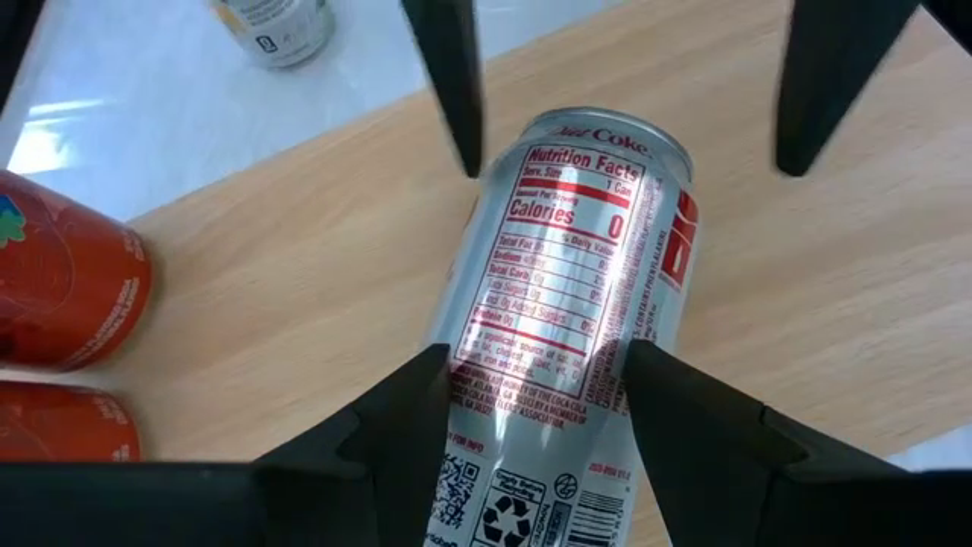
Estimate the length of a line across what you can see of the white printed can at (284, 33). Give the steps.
True span ≈ 4.9 cm
Edge pixels: (233, 33), (331, 33)
Span in pixels = 331 - 233 = 98 px
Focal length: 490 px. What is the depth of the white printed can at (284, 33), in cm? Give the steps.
Depth = focal length * true span / span in pixels = 490 * 4.9 / 98 = 24.5 cm
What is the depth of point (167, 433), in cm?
17.1
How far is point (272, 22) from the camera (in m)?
0.25
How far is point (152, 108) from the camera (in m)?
0.27
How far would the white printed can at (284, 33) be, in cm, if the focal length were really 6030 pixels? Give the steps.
Depth = focal length * true span / span in pixels = 6030 * 4.9 / 98 = 301.5 cm
